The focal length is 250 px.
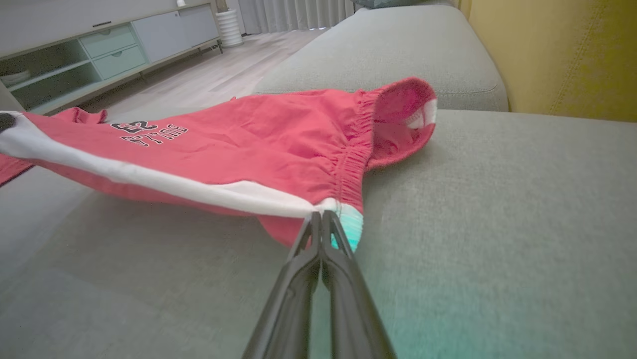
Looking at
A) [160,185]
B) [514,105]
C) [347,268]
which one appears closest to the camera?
[347,268]

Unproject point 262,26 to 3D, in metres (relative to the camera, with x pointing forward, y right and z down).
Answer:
(3.531, -0.829, -2.529)

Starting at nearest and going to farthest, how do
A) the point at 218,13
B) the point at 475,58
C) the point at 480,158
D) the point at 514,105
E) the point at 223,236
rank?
the point at 223,236
the point at 480,158
the point at 514,105
the point at 475,58
the point at 218,13

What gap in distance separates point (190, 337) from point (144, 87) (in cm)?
268.7

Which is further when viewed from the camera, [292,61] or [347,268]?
[292,61]

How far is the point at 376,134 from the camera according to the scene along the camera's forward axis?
0.690 ft

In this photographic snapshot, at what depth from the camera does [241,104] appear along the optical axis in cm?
25.5

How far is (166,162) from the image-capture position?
0.560ft

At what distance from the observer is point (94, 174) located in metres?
0.16

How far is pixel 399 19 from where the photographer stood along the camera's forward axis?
87.9cm

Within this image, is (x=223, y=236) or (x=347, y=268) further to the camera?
(x=223, y=236)

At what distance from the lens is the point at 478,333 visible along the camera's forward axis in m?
0.11

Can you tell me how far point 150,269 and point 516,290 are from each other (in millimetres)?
218

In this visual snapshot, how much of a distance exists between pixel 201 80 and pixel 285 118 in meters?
2.21

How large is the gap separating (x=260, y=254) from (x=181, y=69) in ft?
9.79

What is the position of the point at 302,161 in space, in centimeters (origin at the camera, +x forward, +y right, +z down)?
(15.8, -1.0, -2.4)

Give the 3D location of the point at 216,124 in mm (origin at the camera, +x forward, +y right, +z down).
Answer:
(256, -107, -78)

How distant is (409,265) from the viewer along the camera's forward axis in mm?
138

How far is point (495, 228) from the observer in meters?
0.15

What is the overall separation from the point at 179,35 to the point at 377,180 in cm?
290.9

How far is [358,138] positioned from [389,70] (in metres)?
0.39

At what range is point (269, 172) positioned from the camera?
156mm

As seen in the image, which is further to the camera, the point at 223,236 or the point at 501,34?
the point at 501,34
